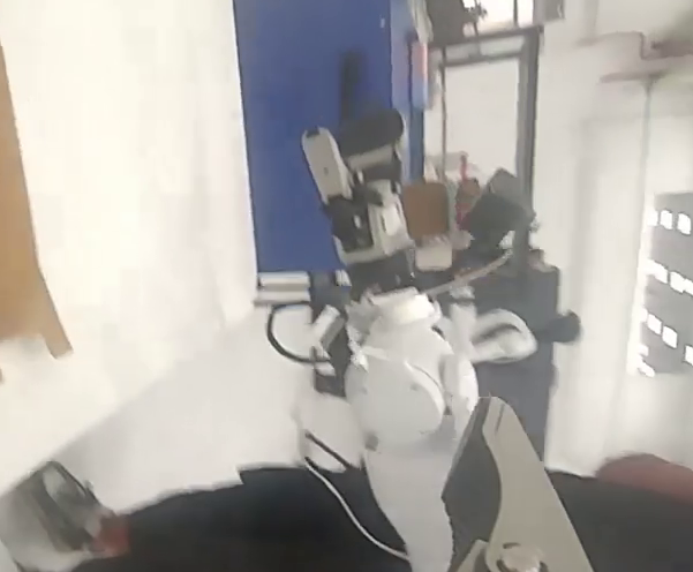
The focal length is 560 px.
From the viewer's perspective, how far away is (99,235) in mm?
371

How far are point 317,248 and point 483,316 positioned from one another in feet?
8.96

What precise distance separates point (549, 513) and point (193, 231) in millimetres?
466

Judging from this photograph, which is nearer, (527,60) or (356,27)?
(356,27)

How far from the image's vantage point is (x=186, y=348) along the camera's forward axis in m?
0.50

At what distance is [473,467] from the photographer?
0.12 m

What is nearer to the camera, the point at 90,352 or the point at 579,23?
the point at 90,352

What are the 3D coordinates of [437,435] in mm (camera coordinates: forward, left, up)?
(497, -79, -130)

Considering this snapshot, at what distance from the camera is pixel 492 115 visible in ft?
20.12

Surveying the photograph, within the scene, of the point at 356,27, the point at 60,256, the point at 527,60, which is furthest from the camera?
the point at 527,60

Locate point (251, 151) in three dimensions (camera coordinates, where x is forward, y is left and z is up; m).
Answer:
(0.789, 0.130, 0.185)

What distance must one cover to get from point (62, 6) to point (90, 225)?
0.14 metres

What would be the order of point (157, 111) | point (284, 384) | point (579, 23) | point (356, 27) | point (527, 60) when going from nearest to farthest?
1. point (157, 111)
2. point (356, 27)
3. point (527, 60)
4. point (284, 384)
5. point (579, 23)

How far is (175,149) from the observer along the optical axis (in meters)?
0.49

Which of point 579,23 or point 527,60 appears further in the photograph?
point 579,23

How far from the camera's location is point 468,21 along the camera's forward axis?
693.8cm

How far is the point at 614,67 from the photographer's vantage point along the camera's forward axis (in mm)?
6977

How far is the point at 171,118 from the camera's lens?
0.49 meters

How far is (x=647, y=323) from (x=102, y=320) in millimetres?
7445

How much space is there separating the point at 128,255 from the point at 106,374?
9.5 cm

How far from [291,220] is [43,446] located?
544mm

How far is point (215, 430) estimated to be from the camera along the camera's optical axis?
206.4cm

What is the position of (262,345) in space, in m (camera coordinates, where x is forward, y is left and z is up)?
(2.666, 0.397, -0.281)
